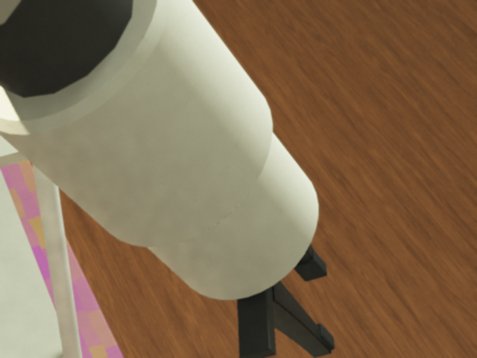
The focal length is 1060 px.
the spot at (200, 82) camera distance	33.0 cm
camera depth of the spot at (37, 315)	94.4 cm
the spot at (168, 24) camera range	31.4 cm
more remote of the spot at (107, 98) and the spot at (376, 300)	the spot at (376, 300)
